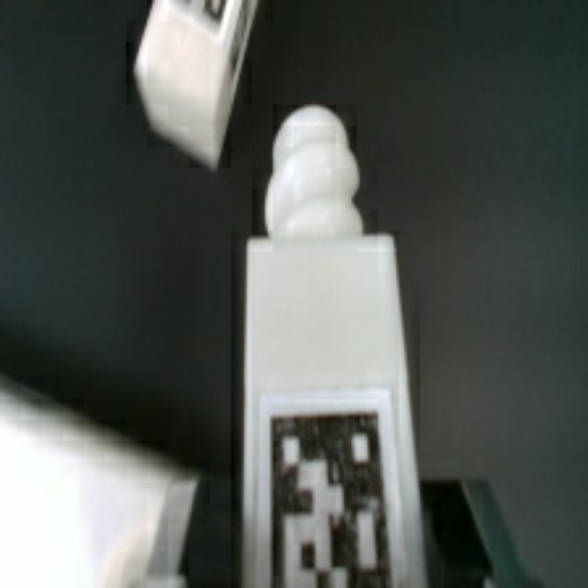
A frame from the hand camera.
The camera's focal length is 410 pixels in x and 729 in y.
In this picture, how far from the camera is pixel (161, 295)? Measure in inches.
Roughly 6.8 inches

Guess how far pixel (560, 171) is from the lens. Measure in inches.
Roughly 8.3 inches

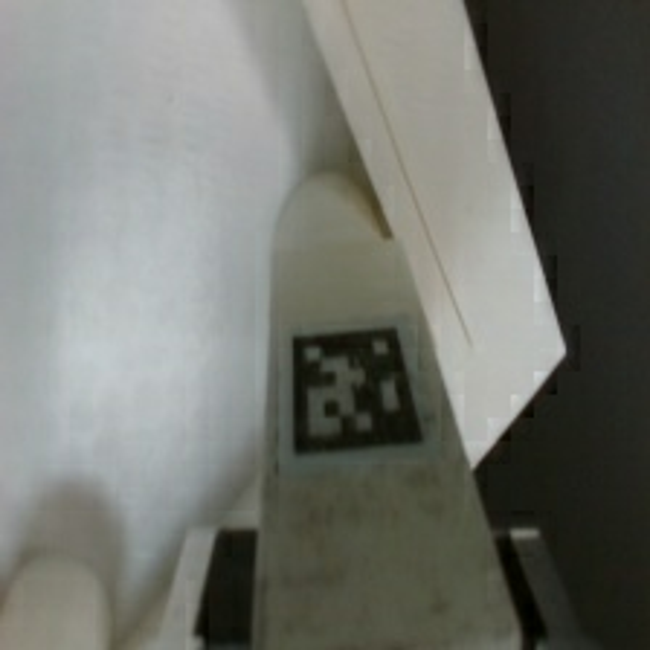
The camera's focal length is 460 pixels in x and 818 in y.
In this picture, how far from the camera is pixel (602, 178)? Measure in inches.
Roughly 5.7 inches

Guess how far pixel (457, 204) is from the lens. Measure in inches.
Roughly 4.5 inches

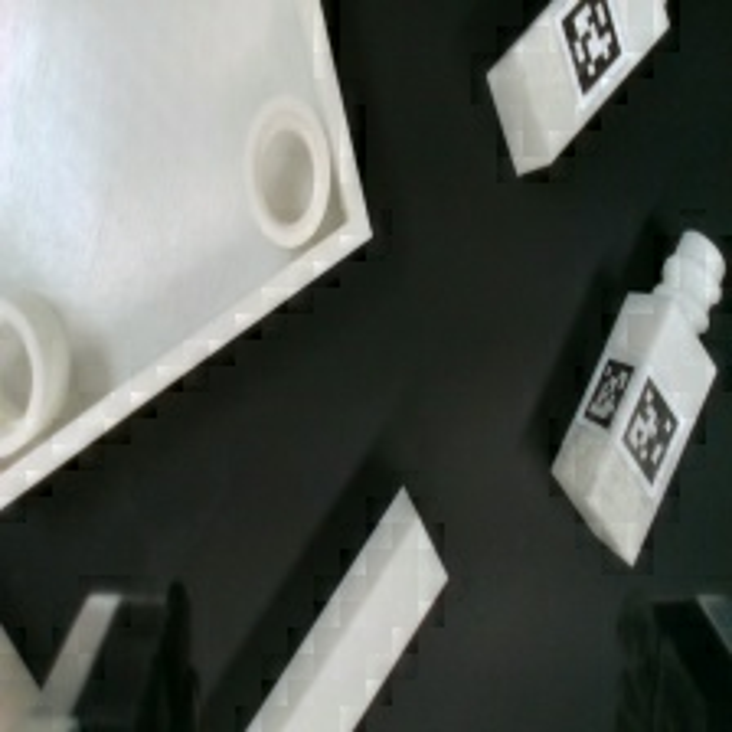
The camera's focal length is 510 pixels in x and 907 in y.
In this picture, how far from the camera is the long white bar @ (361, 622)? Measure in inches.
Roughly 8.4 inches

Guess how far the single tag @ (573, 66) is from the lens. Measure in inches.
Roughly 8.4 inches

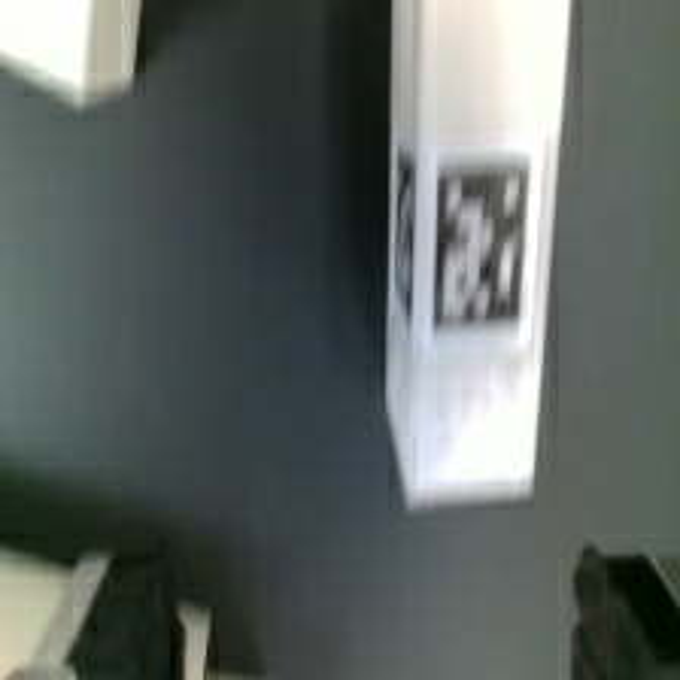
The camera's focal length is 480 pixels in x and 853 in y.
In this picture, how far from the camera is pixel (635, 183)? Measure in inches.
Roughly 5.4 inches

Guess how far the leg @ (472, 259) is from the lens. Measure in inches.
Roughly 4.1 inches

